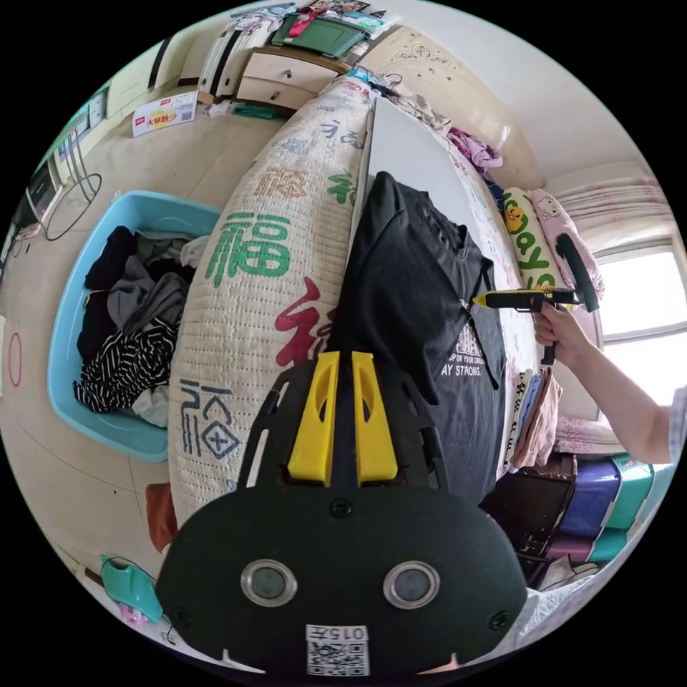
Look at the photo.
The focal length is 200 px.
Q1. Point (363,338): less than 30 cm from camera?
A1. Yes

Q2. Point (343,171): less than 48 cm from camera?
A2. Yes

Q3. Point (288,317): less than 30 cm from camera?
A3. Yes

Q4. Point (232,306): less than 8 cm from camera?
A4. No

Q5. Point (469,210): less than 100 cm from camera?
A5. Yes

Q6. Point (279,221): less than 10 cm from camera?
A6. No

